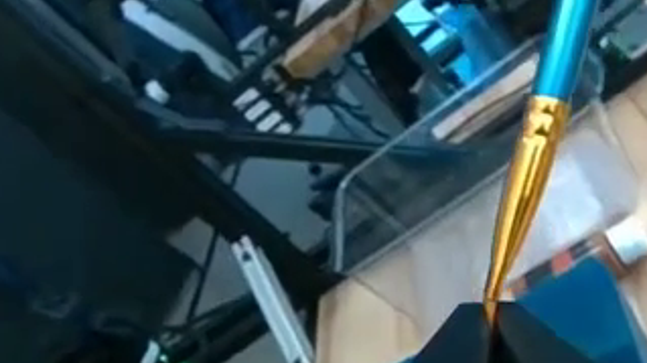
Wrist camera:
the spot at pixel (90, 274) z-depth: 3.159 meters
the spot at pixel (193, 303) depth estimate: 3.362 meters
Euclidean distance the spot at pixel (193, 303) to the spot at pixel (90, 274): 0.486 meters
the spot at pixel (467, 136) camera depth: 0.624 meters
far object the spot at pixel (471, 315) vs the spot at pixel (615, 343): the spot at pixel (615, 343)
